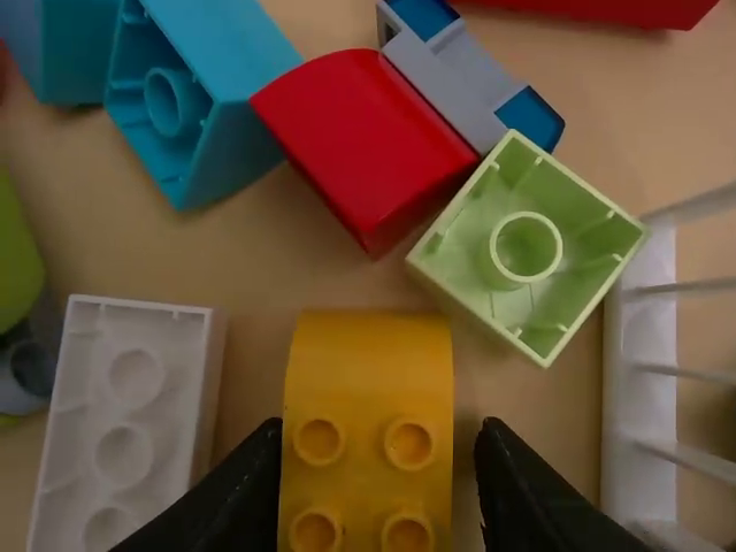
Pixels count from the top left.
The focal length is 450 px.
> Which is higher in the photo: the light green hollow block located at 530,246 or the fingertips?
the light green hollow block located at 530,246
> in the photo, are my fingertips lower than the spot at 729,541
no
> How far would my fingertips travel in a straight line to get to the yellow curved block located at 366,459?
around 0.7 in
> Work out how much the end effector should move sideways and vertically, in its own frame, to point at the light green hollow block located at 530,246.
right 1.2 in and up 1.6 in
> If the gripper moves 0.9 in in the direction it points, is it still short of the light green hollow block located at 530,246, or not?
no
